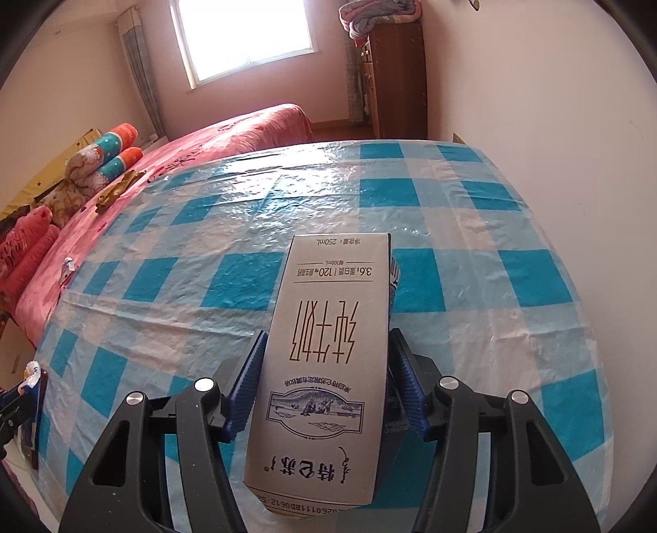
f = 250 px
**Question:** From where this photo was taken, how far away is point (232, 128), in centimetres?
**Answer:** 107.2 centimetres

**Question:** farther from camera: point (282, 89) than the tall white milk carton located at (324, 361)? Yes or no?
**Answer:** yes

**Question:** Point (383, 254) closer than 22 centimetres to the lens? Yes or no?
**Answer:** yes

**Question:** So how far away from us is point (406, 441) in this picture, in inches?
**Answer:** 3.8 inches

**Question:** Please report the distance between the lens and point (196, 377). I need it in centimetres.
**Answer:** 13.2 centimetres

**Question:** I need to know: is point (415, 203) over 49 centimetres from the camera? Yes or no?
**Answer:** no

